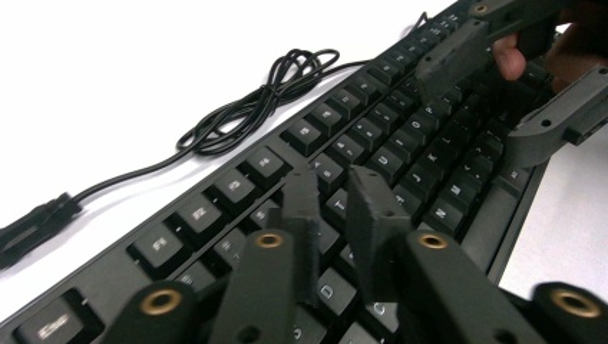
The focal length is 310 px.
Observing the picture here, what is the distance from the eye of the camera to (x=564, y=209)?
7.33 inches

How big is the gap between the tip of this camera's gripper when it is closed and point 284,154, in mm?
50

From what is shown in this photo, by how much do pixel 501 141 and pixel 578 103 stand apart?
0.078 meters

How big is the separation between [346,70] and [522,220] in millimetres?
148

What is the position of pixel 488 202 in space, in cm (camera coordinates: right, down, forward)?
(9.4, 1.6, 15.8)

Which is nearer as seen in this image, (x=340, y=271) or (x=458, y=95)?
(x=340, y=271)

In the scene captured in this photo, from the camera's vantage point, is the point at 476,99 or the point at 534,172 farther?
the point at 476,99

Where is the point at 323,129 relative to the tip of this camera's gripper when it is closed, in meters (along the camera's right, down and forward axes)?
(0.001, -0.030, 0.055)

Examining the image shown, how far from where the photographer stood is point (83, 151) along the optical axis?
0.528ft

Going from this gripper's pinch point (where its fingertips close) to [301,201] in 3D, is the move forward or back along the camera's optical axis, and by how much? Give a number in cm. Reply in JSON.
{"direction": "back", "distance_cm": 3.7}

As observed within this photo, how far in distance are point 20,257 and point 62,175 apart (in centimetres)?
4.1

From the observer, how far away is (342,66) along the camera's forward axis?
0.738 feet

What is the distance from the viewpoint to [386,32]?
0.273 m

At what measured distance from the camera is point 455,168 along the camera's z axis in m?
0.176

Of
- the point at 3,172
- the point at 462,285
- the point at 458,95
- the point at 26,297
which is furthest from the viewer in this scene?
the point at 458,95

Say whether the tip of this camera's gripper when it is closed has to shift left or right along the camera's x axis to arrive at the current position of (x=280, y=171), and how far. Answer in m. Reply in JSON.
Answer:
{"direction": "left", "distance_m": 0.021}

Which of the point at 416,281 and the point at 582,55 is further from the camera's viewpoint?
the point at 582,55

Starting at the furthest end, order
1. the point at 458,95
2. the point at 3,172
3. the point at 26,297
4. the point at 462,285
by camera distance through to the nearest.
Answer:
the point at 458,95 → the point at 3,172 → the point at 26,297 → the point at 462,285

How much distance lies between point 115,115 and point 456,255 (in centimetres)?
18.7

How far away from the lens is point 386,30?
275 mm

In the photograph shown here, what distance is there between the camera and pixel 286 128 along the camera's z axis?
0.545 ft

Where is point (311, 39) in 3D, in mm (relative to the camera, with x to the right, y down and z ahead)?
(6, -108, 254)

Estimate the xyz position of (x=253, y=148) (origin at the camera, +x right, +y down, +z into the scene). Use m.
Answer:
(-0.025, -0.012, 0.153)

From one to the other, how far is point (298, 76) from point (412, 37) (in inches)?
3.91

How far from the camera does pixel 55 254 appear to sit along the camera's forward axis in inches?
5.10

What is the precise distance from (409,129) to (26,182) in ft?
0.644

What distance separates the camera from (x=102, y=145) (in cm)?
16.5
